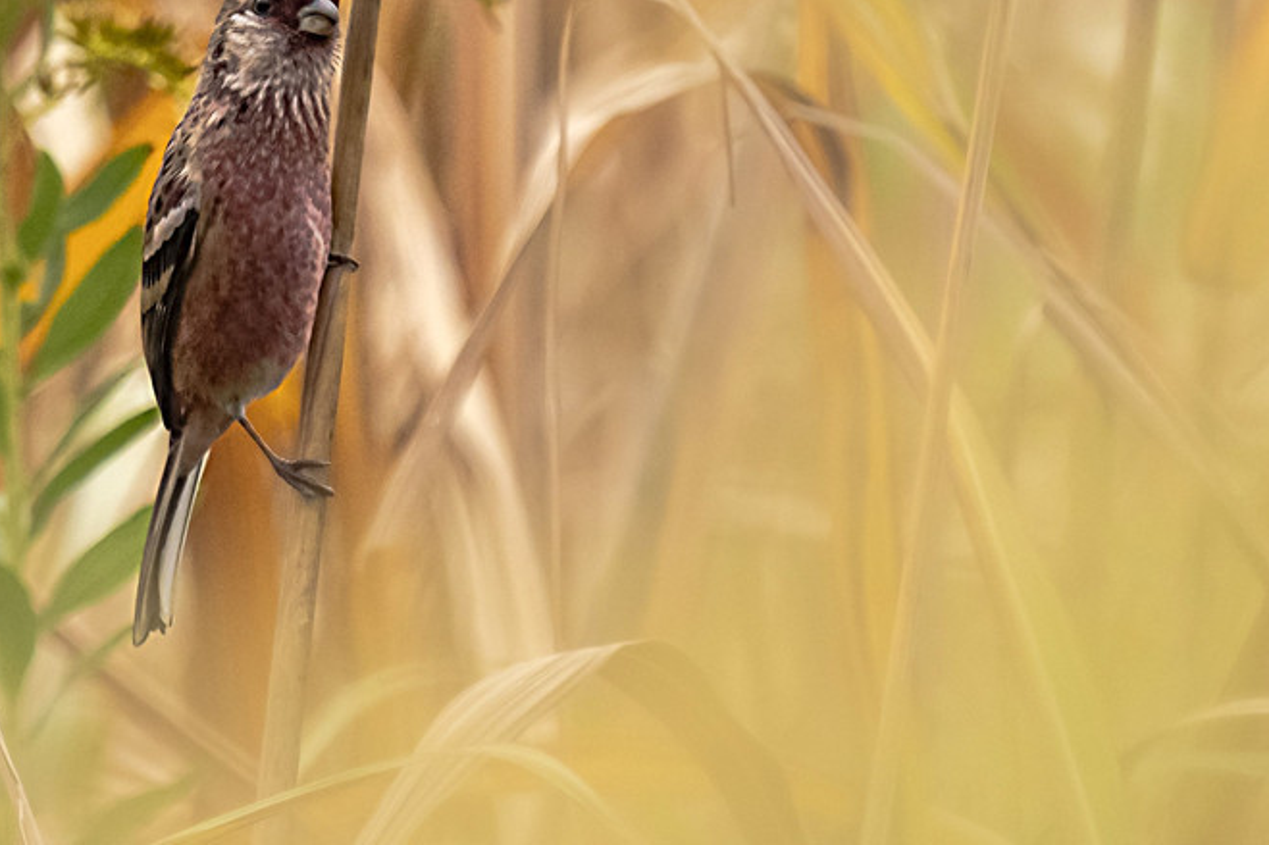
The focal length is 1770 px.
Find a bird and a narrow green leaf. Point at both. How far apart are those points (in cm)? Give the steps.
Bird: pixel (235, 239), depth ~ 35.8 cm
Narrow green leaf: pixel (91, 307), depth ~ 38.5 cm
Offset across the image ~ 3.9 cm
Depth offset = 38.5 - 35.8 = 2.7 cm
Total distance = sqrt(offset across the image**2 + depth offset**2) = sqrt(3.9**2 + 2.7**2) = 4.7 cm
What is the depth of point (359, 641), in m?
0.46
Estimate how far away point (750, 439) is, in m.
0.48
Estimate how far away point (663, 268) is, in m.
0.49
